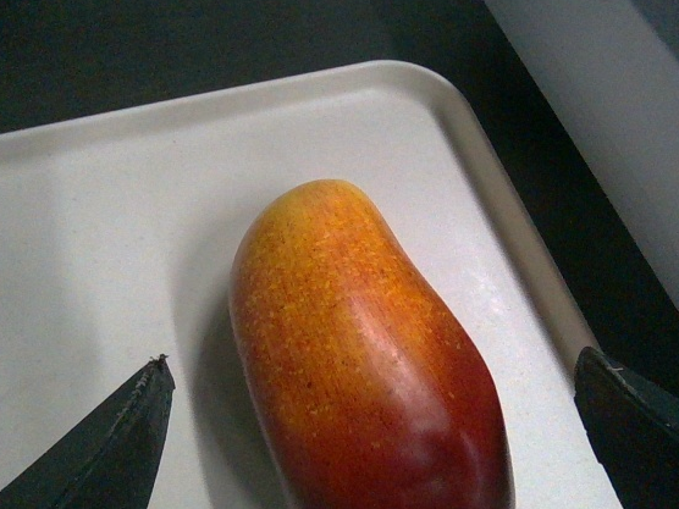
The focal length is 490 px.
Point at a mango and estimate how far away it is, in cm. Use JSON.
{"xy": [373, 392], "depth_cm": 10.1}
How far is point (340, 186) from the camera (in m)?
0.14
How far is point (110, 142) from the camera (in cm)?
19.2
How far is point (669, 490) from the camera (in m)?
0.07
